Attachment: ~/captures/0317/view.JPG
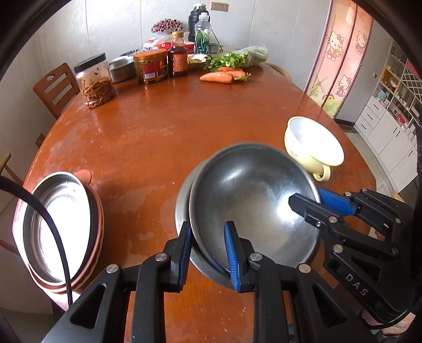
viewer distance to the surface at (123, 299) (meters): 0.056
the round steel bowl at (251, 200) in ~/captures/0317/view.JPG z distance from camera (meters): 0.144
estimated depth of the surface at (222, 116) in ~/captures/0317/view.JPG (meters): 0.296
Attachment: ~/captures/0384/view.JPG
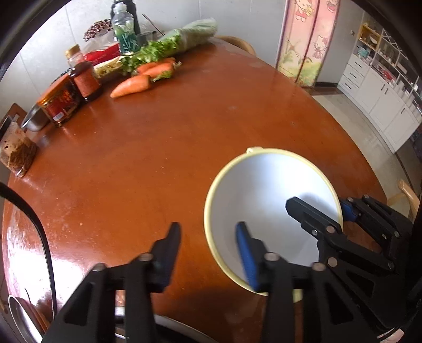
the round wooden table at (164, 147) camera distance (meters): 0.192
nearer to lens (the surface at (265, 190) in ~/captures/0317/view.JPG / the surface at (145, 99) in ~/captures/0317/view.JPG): surface at (265, 190) in ~/captures/0317/view.JPG
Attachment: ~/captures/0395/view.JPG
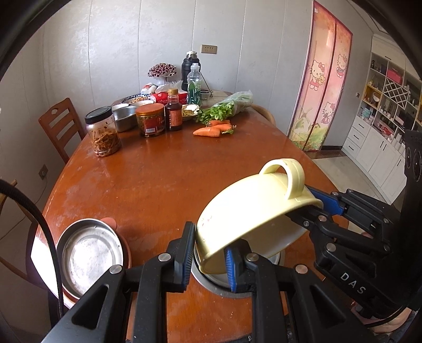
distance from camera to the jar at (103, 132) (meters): 0.381
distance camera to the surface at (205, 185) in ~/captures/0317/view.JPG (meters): 0.127
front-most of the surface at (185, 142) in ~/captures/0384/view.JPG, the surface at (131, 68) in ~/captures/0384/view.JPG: surface at (185, 142) in ~/captures/0384/view.JPG
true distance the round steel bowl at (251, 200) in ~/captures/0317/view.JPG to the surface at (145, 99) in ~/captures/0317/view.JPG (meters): 0.343
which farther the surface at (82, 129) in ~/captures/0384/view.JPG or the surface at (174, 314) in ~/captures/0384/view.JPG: surface at (82, 129) in ~/captures/0384/view.JPG
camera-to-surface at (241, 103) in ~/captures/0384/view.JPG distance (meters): 0.230
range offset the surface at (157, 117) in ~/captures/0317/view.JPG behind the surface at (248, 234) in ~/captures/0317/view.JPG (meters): 0.152
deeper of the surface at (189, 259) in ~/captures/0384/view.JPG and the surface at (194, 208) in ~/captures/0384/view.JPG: surface at (194, 208) in ~/captures/0384/view.JPG
